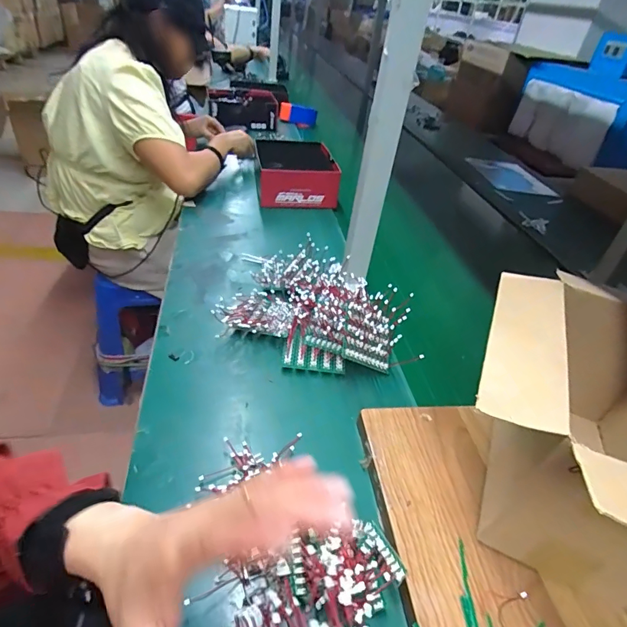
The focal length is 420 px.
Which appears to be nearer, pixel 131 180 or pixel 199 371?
pixel 199 371

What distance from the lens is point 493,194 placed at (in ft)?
4.271

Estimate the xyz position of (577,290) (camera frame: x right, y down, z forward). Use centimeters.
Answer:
(28.8, -2.5, 45.5)

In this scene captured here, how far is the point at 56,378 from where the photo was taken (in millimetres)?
1915

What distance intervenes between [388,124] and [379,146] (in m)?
0.032

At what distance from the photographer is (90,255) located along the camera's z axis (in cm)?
112.4

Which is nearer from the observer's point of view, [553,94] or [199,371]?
[199,371]

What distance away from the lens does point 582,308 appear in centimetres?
46.6

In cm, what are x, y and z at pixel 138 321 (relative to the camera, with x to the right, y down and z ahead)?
(-60.4, 2.7, 143.5)

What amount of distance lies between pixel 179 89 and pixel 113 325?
1365 mm

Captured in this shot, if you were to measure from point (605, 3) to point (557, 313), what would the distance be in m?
2.468

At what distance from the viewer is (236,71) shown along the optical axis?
2192mm

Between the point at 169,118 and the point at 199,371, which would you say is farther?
the point at 169,118

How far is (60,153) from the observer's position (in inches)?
38.25

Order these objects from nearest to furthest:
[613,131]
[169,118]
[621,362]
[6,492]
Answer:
[6,492]
[621,362]
[169,118]
[613,131]

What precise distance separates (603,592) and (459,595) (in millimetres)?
122

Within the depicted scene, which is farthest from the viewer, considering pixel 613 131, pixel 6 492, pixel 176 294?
pixel 613 131

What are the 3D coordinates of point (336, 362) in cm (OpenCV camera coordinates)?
(3.2, 6.8, 57.4)

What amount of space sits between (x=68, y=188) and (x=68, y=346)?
1.106 m

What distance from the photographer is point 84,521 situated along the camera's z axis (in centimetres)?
27.5

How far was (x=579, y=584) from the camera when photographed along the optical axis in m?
0.360

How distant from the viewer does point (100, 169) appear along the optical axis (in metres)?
0.986

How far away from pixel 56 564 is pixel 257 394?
29.1 cm
